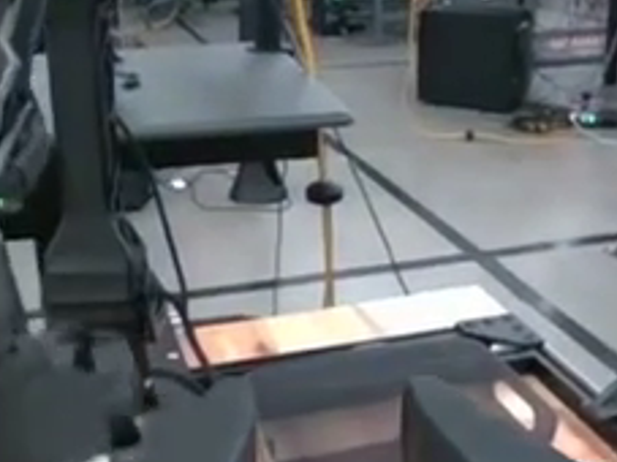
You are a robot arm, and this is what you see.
Prompt: How far is the point at (555,58) away from the point at (403,229)? (Unit: centimeters)
Response: 251 cm

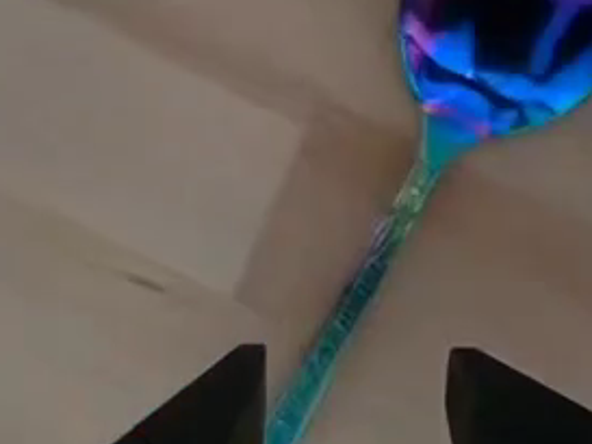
Prompt: How far is the point at (250,349) away from the point at (562,312)? (Unit: centimeters)
Response: 7 cm

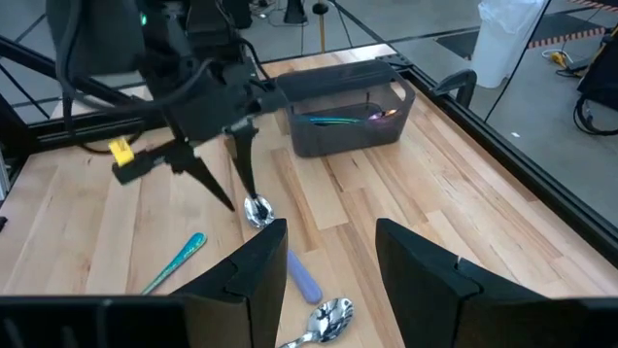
Prompt: How far is the point at (288,193) away from the point at (405,24)? (Unit: centimeters)
Response: 322 cm

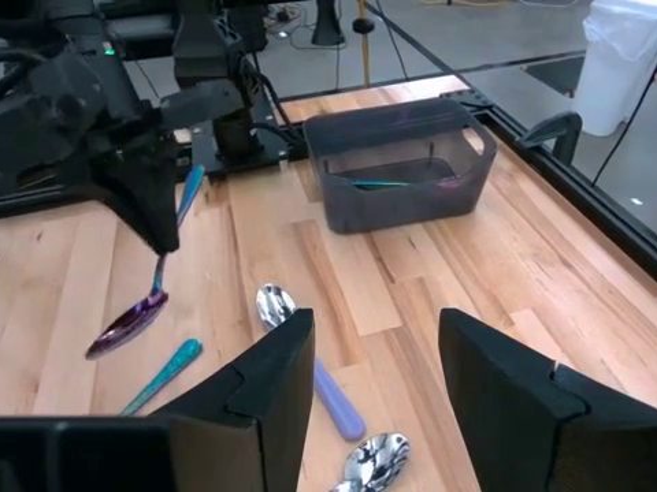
Prompt: How far is the point at (360,138) away from the point at (559,104)? (Unit: centimeters)
Response: 227 cm

